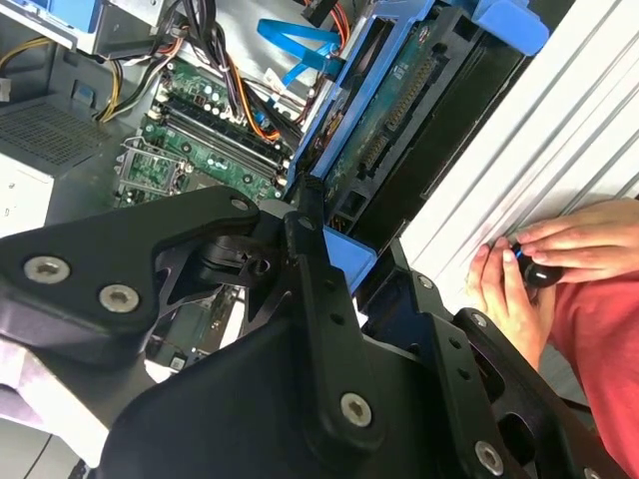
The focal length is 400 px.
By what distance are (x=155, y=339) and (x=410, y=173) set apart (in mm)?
363

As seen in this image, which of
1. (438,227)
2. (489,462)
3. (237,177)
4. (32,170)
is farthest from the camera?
(438,227)

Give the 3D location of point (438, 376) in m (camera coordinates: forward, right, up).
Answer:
(0.081, 0.025, -0.029)

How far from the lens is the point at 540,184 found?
18.24 inches

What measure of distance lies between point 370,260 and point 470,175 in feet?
1.256

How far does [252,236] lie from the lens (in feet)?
0.362

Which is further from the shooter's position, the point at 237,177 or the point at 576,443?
the point at 237,177

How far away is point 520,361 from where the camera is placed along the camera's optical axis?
0.104 metres

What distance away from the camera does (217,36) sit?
1.075ft

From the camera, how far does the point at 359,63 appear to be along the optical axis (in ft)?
0.544

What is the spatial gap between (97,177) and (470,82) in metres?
0.390

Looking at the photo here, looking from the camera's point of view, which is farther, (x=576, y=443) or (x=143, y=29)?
(x=143, y=29)

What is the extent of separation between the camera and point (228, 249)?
10.4 centimetres

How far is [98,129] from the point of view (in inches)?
15.85

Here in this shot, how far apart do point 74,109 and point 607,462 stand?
502mm

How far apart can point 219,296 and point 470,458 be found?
47.6 centimetres

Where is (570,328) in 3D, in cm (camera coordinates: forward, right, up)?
(67.7, 43.7, -15.8)

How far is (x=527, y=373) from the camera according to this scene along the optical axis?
0.100 m

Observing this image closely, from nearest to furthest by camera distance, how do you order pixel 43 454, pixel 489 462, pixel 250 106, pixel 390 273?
pixel 489 462, pixel 390 273, pixel 250 106, pixel 43 454

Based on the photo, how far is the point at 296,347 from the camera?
76mm

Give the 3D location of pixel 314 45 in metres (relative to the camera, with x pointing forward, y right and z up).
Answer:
(0.399, -0.004, 0.195)

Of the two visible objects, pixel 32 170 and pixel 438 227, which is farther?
pixel 438 227

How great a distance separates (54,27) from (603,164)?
536 mm
